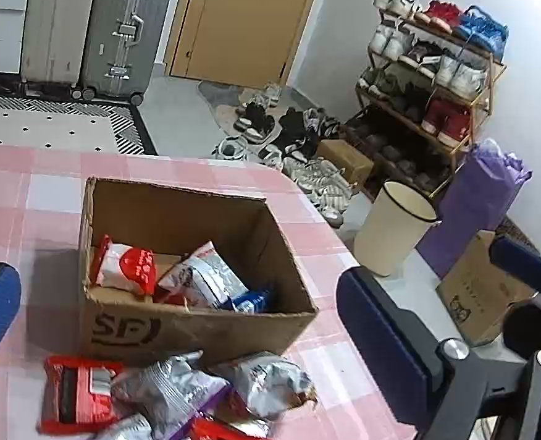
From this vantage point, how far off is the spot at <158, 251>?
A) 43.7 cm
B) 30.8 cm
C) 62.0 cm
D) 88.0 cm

A

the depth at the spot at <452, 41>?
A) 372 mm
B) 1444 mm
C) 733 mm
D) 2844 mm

B

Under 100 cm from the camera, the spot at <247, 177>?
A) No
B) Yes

B

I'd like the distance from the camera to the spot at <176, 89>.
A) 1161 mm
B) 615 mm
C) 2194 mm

C

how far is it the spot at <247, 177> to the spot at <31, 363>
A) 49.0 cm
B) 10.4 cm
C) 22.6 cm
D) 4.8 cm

A

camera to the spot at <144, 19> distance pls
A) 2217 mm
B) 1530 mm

B

